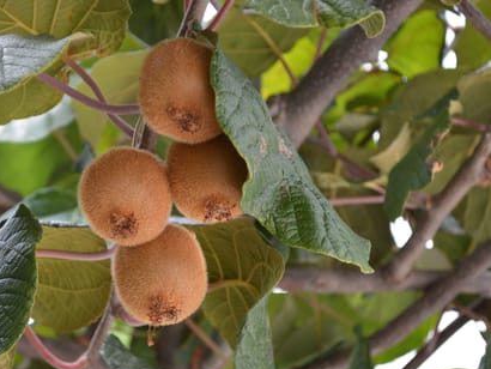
how long is the thing, the kiwi fruit near 179,91
I need it in millimeters. Digits only.
56
The cluster of kiwi fruit near 159,185: how wide in millimeters? Digits only.
88
Let's figure out how wide the vine stem near 92,102 is. I need it in millimeters. Digits only.
4
How far does the cluster of kiwi fruit near 159,185 extend at its longest in millimeters? Digits only.
158
what length is the green leaf near 278,174
I need it in millimeters. Digits only.
135
